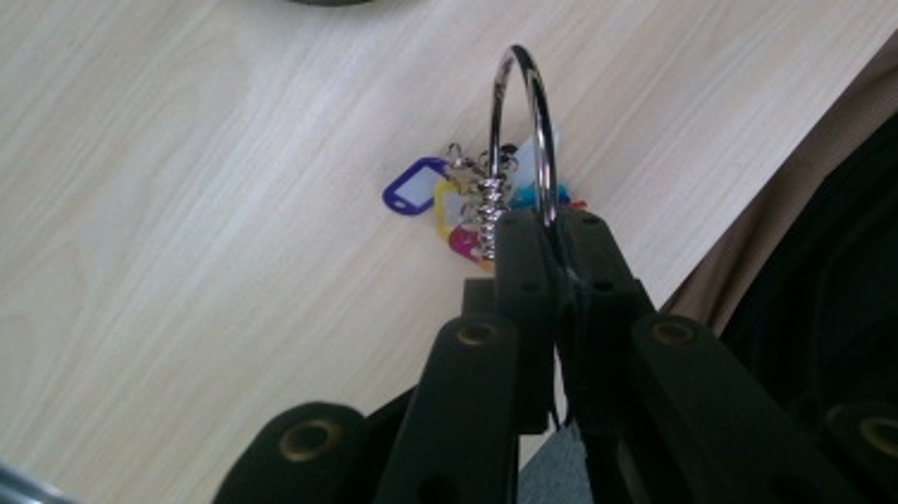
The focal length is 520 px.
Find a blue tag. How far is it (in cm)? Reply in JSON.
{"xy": [407, 197], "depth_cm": 25.1}
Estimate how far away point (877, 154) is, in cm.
33.7
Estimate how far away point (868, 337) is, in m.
0.320
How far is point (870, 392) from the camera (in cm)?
31.7
